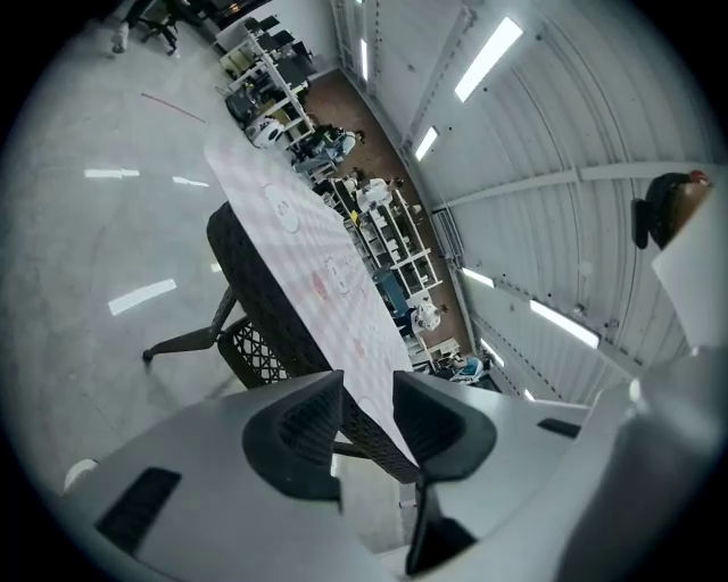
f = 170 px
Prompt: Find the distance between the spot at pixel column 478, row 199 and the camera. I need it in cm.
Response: 293 cm

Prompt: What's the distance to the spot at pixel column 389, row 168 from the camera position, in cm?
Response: 440 cm

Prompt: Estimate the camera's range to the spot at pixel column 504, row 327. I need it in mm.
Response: 3831 mm

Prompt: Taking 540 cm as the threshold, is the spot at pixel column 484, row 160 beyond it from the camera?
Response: Nope

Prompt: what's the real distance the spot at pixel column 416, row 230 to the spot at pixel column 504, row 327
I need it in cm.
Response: 373 cm

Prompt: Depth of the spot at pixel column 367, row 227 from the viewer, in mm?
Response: 4713 mm

